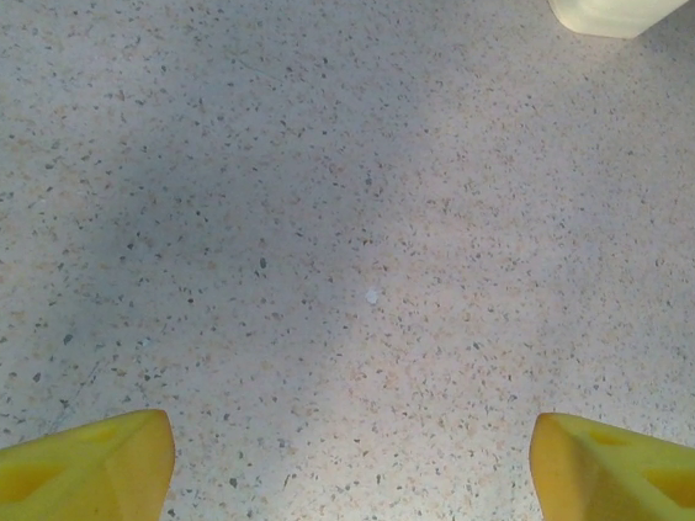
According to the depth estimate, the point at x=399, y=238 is 287 millimeters from the camera.
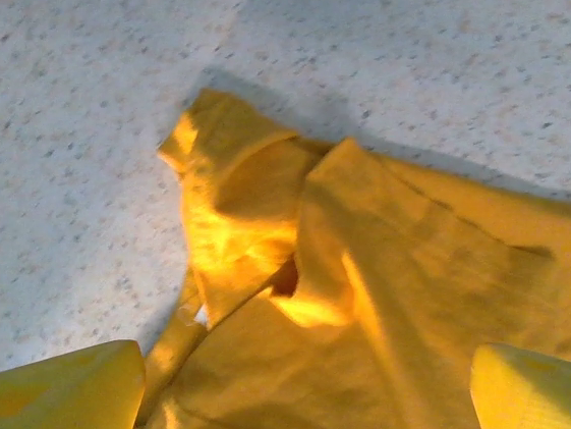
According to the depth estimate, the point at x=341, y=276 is 173 millimeters from the camera.
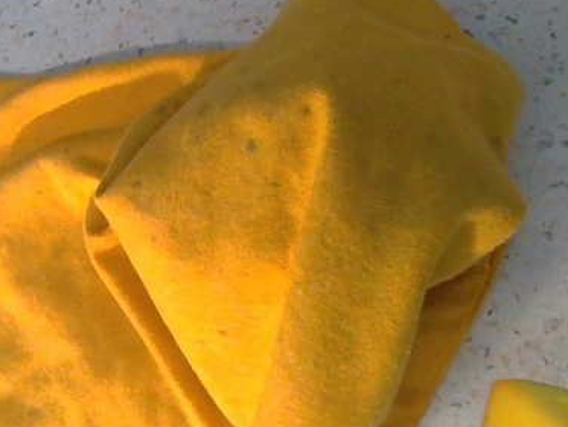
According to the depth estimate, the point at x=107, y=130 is 214 millimeters from the camera.
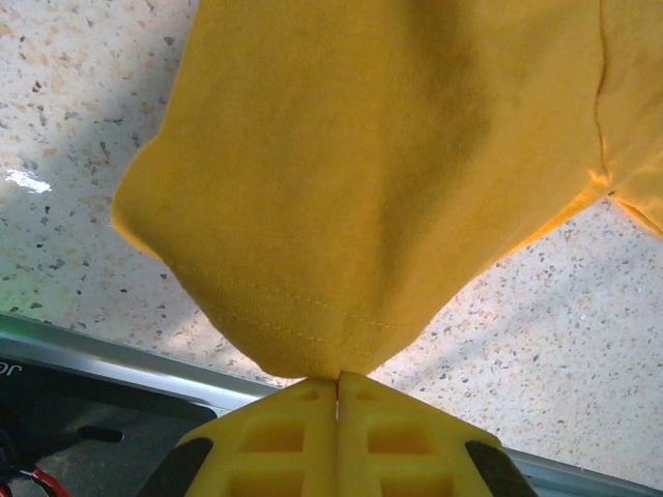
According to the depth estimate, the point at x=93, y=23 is 110 millimeters from the camera.
